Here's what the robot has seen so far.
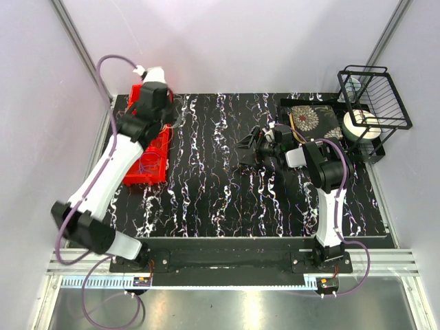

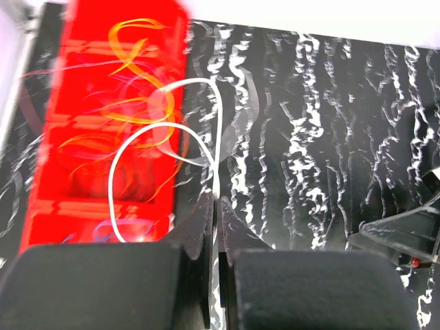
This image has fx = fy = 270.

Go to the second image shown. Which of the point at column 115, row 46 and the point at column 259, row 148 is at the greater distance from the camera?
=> the point at column 259, row 148
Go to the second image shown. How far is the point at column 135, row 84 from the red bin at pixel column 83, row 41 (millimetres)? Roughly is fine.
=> about 102 mm
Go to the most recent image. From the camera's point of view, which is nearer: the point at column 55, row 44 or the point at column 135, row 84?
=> the point at column 135, row 84
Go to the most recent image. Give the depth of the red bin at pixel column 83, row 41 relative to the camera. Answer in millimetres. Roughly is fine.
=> about 402 mm
